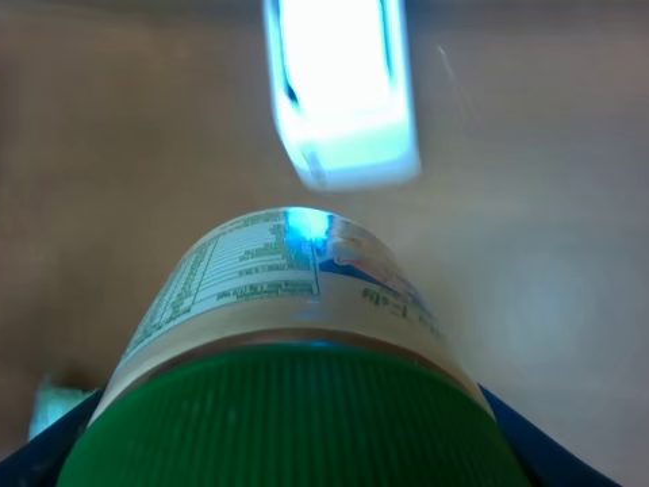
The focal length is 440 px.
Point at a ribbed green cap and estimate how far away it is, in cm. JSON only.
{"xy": [276, 414], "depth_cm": 5.3}
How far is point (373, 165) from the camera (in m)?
0.326
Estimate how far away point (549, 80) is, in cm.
31.8
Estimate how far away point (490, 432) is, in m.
0.063
